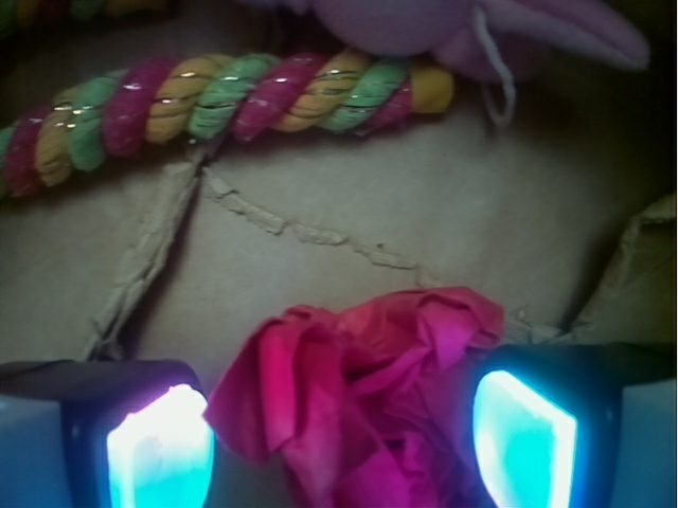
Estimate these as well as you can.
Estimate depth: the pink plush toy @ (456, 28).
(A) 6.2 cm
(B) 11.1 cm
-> A
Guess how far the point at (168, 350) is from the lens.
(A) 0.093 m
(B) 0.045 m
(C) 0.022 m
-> A
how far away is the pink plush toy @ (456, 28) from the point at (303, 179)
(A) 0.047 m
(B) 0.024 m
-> A
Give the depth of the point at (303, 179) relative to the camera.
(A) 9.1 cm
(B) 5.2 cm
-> A
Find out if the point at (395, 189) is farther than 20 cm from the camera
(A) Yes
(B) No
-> B
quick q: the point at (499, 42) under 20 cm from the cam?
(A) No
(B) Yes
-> B
